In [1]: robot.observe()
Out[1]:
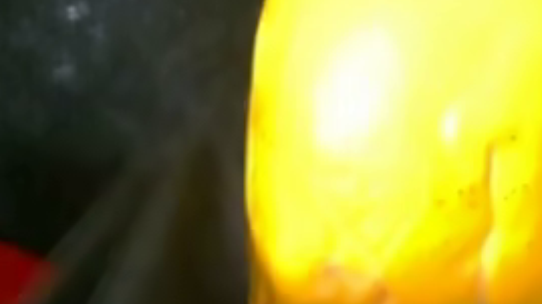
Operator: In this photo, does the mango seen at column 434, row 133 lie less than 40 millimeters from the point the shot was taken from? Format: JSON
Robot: {"estimate": false}
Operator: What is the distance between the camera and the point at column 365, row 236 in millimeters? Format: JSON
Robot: {"estimate_mm": 85}
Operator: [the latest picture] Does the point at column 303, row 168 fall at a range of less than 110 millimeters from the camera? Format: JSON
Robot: {"estimate": true}
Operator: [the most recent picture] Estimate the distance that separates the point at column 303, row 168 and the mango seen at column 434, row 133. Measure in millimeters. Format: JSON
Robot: {"estimate_mm": 18}
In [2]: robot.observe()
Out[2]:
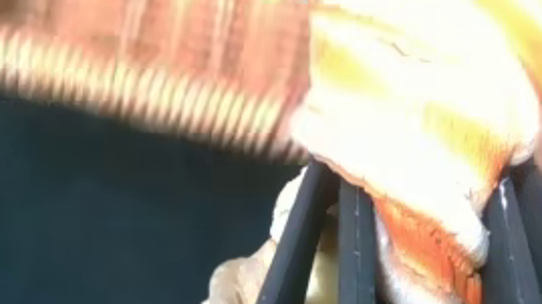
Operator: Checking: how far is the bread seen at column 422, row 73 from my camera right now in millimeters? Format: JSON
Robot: {"estimate_mm": 94}
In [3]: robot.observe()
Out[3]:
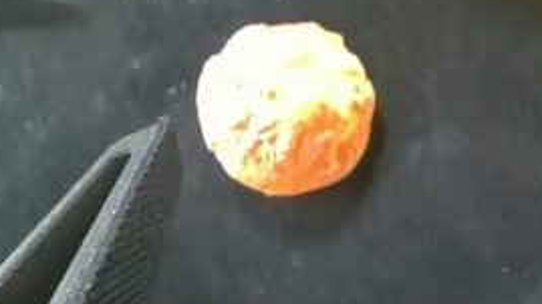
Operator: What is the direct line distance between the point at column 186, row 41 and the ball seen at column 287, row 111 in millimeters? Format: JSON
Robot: {"estimate_mm": 117}
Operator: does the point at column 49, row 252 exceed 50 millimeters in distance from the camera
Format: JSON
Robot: {"estimate": true}
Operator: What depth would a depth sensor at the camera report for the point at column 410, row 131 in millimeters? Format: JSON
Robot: {"estimate_mm": 293}
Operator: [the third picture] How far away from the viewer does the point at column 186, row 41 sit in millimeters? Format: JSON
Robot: {"estimate_mm": 361}
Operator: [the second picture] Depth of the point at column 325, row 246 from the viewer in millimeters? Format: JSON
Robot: {"estimate_mm": 98}
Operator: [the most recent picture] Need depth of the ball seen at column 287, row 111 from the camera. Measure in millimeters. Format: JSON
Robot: {"estimate_mm": 264}
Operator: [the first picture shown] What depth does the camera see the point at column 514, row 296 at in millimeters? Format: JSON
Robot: {"estimate_mm": 84}
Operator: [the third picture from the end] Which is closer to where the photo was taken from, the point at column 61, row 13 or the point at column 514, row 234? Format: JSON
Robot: {"estimate": "point at column 514, row 234"}
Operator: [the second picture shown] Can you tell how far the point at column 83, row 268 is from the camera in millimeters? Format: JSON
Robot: {"estimate_mm": 233}
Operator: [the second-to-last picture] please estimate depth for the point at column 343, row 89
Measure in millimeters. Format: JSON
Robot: {"estimate_mm": 101}
